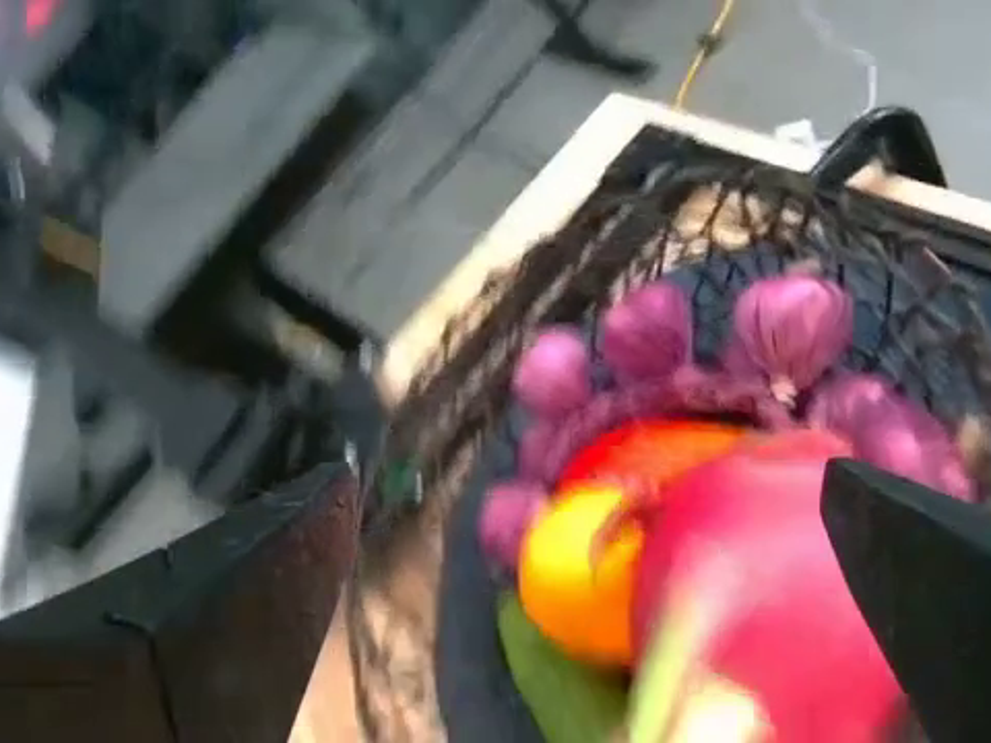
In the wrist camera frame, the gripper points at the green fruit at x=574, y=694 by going down.
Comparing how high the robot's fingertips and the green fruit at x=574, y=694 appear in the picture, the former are higher.
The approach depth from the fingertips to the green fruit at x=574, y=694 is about 11.4 cm.
